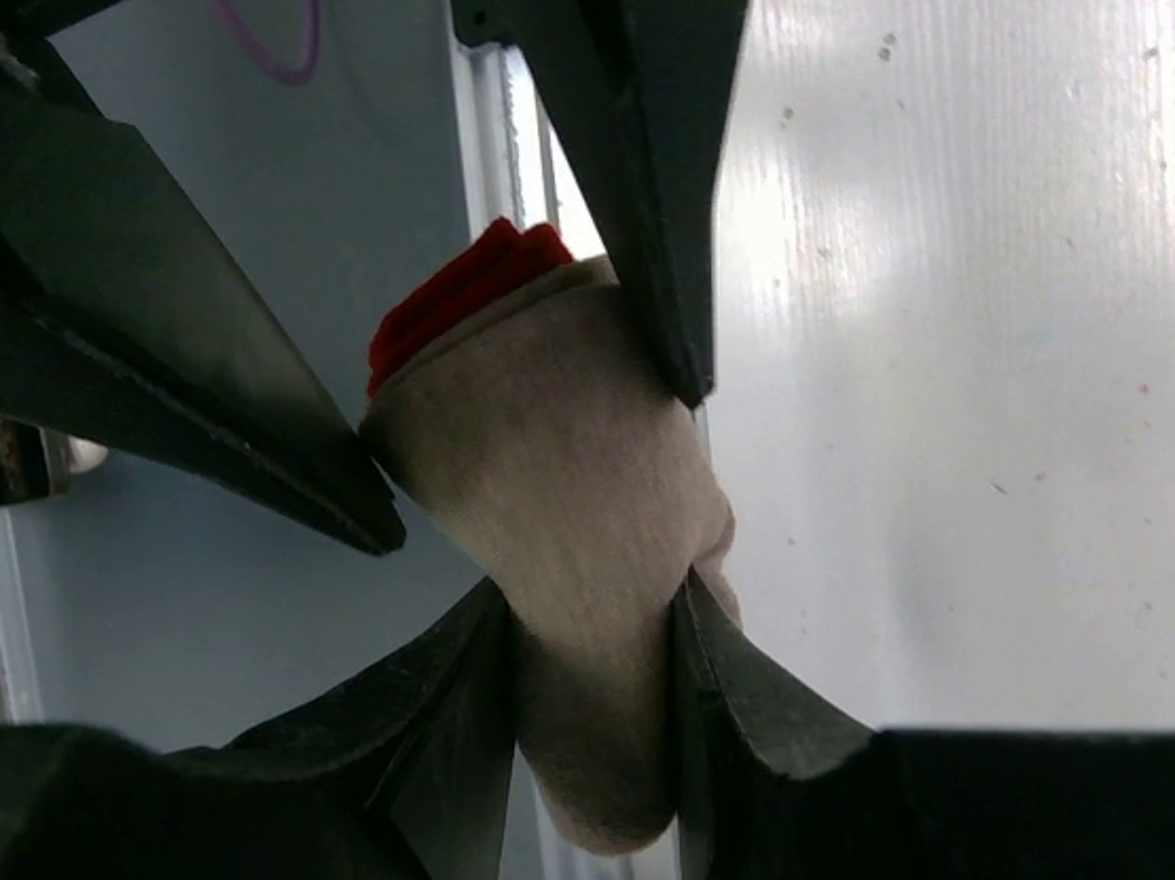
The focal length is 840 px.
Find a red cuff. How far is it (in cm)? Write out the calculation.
Location: (504, 261)
Edge pixels: (368, 353), (550, 229)
Size in the image = sqrt((550 - 368)^2 + (353 - 229)^2) = 220 px
Actual size ≈ 3.3 cm
Distance from the camera = focal length * actual size / size in the image = 840 * 3.3 / 220 = 12.6 cm
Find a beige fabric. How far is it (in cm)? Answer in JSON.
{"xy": [536, 434], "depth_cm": 11.6}
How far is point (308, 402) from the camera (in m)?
0.12
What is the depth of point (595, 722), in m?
0.12
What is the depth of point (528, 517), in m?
0.12
